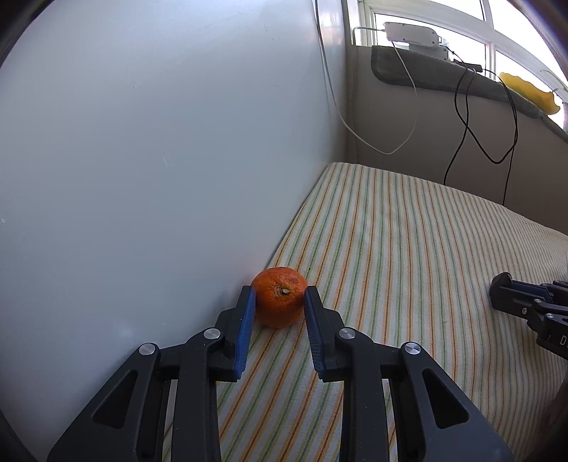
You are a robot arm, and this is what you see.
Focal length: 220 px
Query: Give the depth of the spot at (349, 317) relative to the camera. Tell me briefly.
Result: That's 4.9 inches.
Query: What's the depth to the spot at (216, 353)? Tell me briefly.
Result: It's about 2.7 inches away.
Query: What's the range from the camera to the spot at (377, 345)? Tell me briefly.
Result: Looks like 2.7 inches.
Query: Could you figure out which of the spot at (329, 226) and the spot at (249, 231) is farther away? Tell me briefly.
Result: My answer is the spot at (329, 226).
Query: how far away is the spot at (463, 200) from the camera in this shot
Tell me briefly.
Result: Its depth is about 7.6 inches.
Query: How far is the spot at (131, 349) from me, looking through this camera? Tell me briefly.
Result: It's 2.4 inches away.
